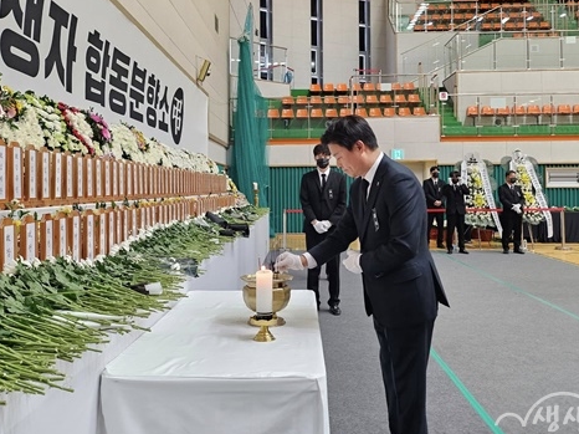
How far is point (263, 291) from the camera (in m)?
1.748
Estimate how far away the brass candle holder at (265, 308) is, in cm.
179.8
